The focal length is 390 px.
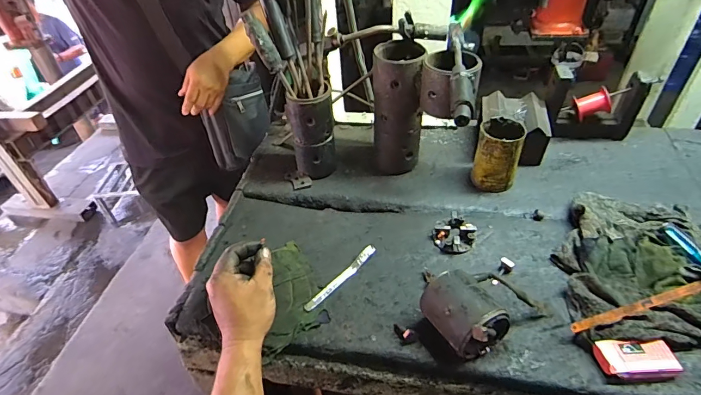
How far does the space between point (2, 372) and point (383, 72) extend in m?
2.085

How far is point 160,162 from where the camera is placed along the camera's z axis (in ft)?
3.468

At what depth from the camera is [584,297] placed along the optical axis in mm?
549

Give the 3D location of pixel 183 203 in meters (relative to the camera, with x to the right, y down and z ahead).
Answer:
(-0.498, 0.017, 1.169)

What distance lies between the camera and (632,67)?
125.4 cm

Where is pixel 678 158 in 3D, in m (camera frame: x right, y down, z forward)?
(0.642, -0.076, 0.779)

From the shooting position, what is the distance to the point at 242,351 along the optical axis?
488 millimetres

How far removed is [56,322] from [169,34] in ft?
5.461

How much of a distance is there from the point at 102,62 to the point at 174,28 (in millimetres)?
201

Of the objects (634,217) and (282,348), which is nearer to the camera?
(282,348)

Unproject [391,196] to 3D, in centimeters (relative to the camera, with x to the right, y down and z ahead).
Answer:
(7.7, -0.2, 74.2)

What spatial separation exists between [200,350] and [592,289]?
0.560 m

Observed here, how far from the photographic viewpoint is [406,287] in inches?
23.88

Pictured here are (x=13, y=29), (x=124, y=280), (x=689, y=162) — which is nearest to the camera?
(x=689, y=162)

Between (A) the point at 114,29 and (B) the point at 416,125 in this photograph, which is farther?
(A) the point at 114,29

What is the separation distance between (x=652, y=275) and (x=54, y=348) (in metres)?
2.175

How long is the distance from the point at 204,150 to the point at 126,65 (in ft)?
0.920

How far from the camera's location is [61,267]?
83.53 inches

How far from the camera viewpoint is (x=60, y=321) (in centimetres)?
184.2

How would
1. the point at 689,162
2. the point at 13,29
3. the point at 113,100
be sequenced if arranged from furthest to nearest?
the point at 13,29
the point at 113,100
the point at 689,162

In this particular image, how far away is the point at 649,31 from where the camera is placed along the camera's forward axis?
3.794 ft

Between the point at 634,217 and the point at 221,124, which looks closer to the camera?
the point at 634,217

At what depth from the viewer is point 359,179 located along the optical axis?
0.779m
